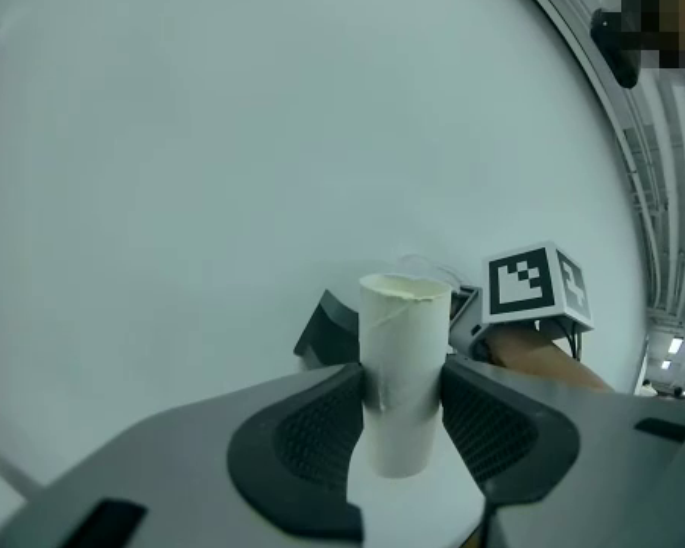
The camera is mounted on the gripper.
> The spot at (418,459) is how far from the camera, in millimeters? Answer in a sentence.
Along the camera's viewing axis, the spot at (418,459) is 96 millimetres out.
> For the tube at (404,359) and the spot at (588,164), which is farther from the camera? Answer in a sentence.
As for the tube at (404,359) and the spot at (588,164), the farther away is the spot at (588,164).
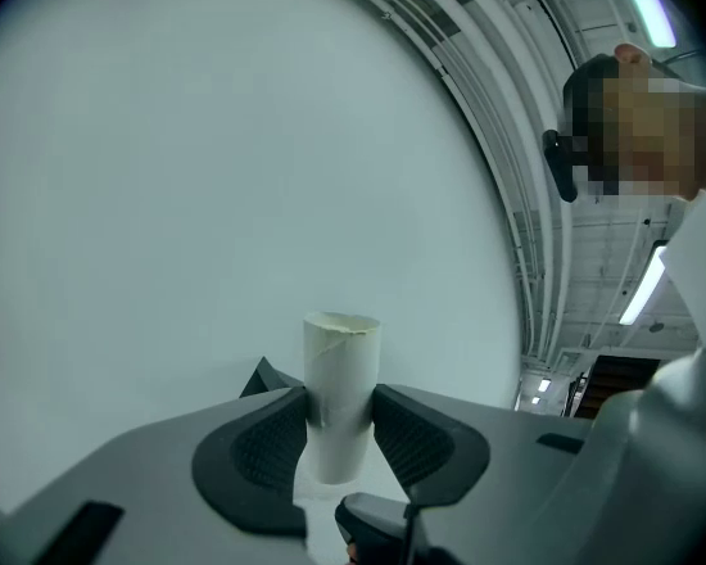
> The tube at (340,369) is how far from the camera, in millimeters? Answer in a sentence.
Along the camera's viewing axis, the tube at (340,369) is 79 millimetres out.
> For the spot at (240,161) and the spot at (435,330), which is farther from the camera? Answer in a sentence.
As for the spot at (240,161) and the spot at (435,330), the farther away is the spot at (435,330).
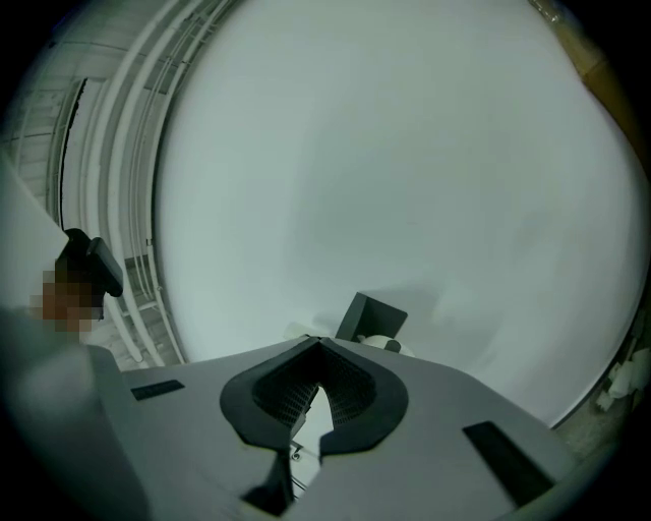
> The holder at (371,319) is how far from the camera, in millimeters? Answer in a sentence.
Along the camera's viewing axis, the holder at (371,319) is 252 millimetres out.
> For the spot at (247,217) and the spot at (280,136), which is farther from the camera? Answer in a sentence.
As for the spot at (247,217) and the spot at (280,136), the farther away is the spot at (247,217).
